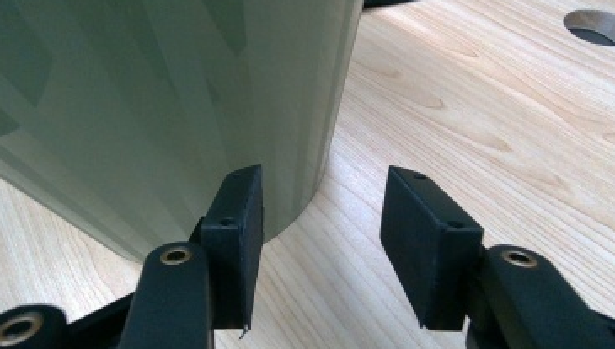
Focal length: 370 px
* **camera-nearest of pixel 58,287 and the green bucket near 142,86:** the green bucket near 142,86
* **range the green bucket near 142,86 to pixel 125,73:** 0.5 centimetres
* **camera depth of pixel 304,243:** 19.8 centimetres
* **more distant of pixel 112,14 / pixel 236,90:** pixel 236,90
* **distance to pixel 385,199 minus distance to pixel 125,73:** 4.6 centimetres
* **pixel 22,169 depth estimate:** 10.3 centimetres
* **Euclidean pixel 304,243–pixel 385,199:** 9.1 centimetres
